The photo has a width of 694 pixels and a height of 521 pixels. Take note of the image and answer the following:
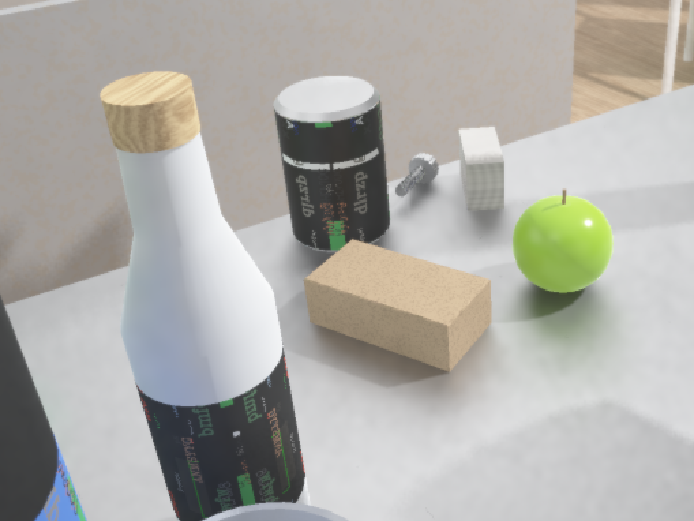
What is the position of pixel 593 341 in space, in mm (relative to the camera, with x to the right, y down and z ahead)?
(151, 50, 517)

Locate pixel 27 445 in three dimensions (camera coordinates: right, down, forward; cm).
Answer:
(-8.4, 4.9, 23.8)

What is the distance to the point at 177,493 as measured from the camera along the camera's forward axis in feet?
1.212

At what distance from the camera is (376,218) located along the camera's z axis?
2.046 ft

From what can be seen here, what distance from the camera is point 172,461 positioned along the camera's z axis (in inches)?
14.05

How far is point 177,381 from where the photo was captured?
0.327 metres

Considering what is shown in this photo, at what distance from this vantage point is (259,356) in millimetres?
336

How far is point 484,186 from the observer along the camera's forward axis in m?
0.650

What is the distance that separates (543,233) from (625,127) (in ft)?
0.928

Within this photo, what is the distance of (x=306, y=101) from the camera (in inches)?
23.18

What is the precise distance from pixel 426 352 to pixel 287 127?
184mm

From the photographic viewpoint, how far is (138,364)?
33.3 cm

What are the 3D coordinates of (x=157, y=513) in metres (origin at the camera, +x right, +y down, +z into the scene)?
(-0.094, 0.126, 0.443)

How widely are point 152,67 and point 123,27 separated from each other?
0.164 ft

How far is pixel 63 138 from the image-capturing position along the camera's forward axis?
2.994 feet

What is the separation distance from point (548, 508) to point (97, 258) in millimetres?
698
